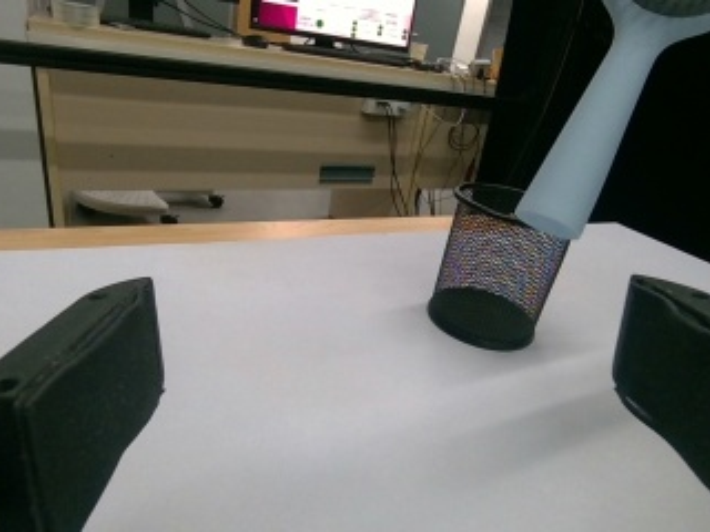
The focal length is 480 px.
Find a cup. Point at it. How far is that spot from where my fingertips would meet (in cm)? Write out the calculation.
Where the fingertips would meet: at (376, 298), depth ≈ 11.4 cm
Cup: at (502, 258), depth ≈ 31.8 cm
Forward = object depth − fingertip depth = 31.8 − 11.4 = 20.4 cm
Right of the fingertips ≈ 10.1 cm
Down from the fingertips ≈ -1.3 cm
Distance = √(forward² + right² + down²) = √(20.4² + 10.1² + (-1.3)²) = 22.8 cm
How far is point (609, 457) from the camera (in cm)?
26.0
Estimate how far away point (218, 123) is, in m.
1.406
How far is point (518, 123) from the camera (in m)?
1.358
